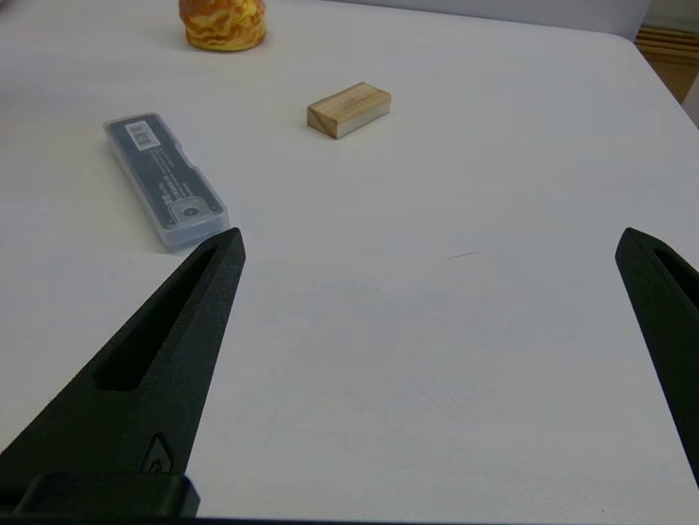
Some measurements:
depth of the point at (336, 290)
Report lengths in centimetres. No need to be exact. The point at (336, 290) has a depth from the camera of 28 centimetres.
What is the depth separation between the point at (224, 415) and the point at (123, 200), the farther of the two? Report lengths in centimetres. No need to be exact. The depth of the point at (123, 200) exceeds that of the point at (224, 415) by 10 centimetres.
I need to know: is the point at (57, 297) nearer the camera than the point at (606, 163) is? yes
